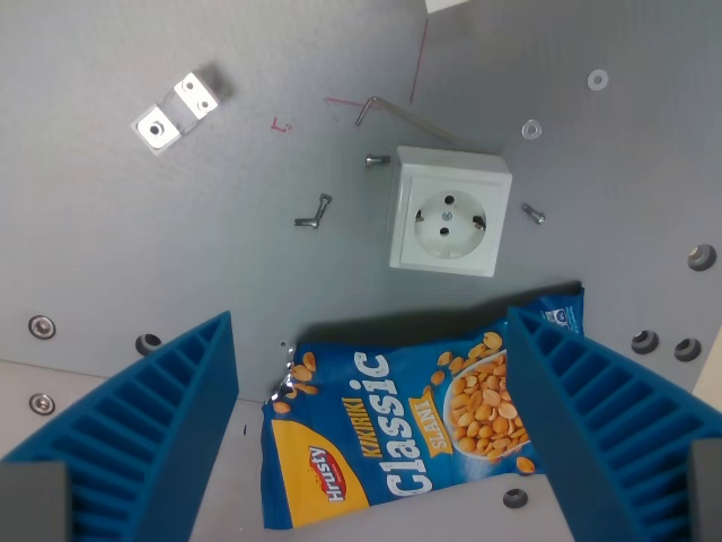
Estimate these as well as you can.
the blue snack bag near (395, 435) range from camera:
38.0 centimetres
pixel of the Allen key:
(401, 111)
white wall socket pixel:
(448, 211)
point (244, 29) z-depth:
32.3 centimetres
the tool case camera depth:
tool case not found
